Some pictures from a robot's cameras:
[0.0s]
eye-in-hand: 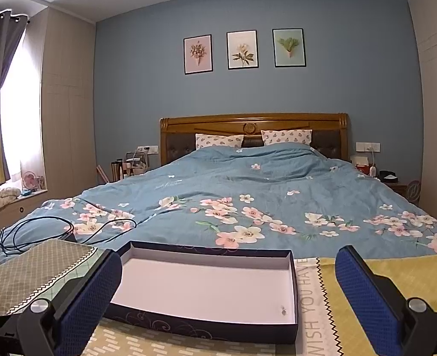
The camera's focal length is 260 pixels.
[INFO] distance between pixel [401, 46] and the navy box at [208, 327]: 9 ft
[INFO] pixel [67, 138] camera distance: 8 ft
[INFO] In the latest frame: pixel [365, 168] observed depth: 7 ft
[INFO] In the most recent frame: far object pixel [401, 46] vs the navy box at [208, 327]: Pixel [401, 46]
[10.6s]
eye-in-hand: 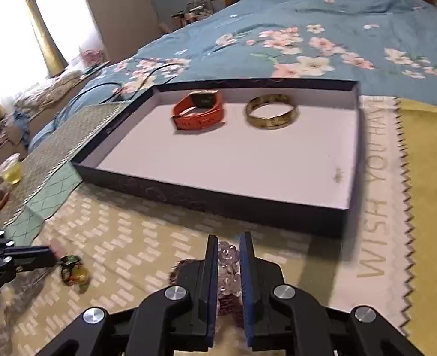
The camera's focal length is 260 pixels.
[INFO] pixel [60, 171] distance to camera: 1 ft
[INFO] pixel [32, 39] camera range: 6 ft
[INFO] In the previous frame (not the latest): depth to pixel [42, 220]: 3 ft
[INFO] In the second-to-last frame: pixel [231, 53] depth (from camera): 8 ft
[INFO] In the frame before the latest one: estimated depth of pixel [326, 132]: 7 ft
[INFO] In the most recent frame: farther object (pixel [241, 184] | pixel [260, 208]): Pixel [241, 184]
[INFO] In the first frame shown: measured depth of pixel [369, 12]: 6 ft
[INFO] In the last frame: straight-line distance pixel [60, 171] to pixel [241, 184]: 1 ft
